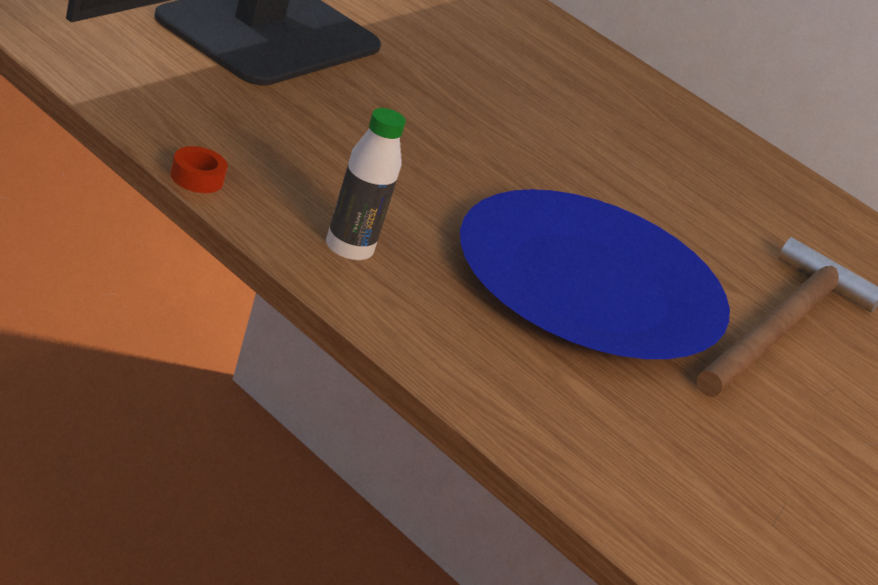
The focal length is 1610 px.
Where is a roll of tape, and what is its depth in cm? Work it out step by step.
Pixel: (198, 169)
Opposite edges: (173, 163), (224, 176)
Size in the image = √((224 - 173)² + (176 - 163)²) = 53 px
True size ≈ 4.8 cm
Distance from the camera = focal length × true size / size in the image = 1610 × 4.8 / 53 = 145.8 cm
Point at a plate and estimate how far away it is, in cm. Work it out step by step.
Pixel: (594, 274)
Opposite edges: (464, 216), (724, 332)
Size in the image = √((724 - 464)² + (332 - 216)²) = 285 px
True size ≈ 26.8 cm
Distance from the camera = focal length × true size / size in the image = 1610 × 26.8 / 285 = 151.4 cm
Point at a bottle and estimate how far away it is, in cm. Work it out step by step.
Pixel: (368, 187)
Opposite edges: (346, 257), (391, 110)
Size in the image = √((391 - 346)² + (257 - 110)²) = 154 px
True size ≈ 14.2 cm
Distance from the camera = focal length × true size / size in the image = 1610 × 14.2 / 154 = 148.5 cm
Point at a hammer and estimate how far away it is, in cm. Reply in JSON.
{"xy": [788, 313], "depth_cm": 154.8}
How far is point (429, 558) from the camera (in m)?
2.504
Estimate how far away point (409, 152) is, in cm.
164.6
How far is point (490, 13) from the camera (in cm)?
199.3
